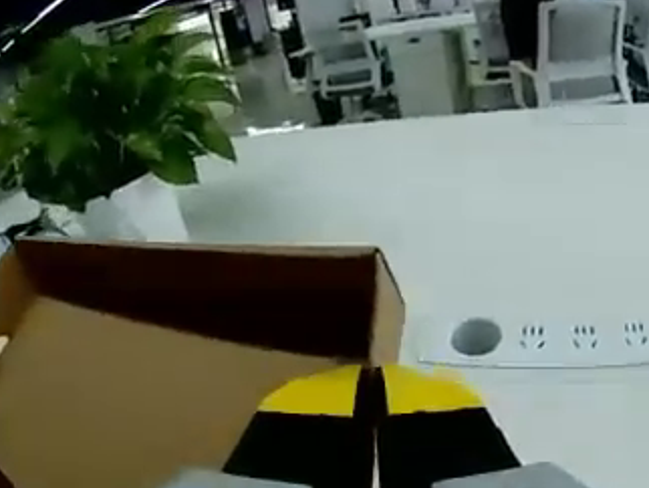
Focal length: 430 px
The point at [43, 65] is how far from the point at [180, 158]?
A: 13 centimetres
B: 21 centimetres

B: 21 centimetres

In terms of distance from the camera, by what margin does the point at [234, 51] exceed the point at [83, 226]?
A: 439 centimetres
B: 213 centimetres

A: 439 centimetres

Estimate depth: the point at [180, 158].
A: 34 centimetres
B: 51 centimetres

B: 51 centimetres

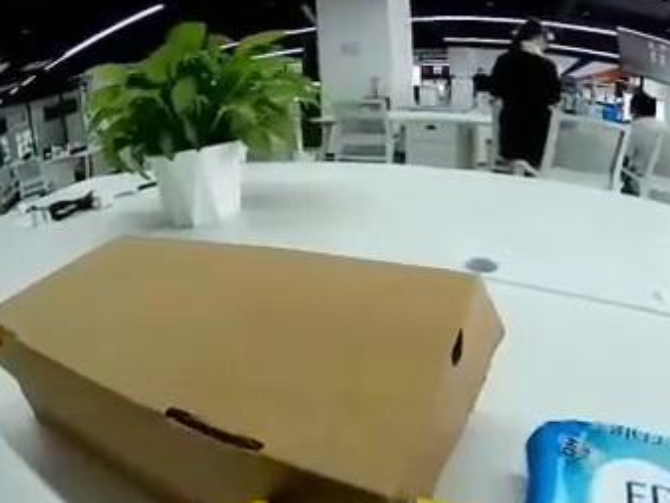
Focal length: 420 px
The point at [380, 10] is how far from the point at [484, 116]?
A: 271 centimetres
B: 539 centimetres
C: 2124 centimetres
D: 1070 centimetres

A: 271 centimetres

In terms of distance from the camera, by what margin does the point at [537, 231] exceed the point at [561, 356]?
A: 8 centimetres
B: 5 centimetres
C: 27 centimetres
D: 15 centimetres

C: 27 centimetres

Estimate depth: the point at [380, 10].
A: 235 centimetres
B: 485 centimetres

B: 485 centimetres

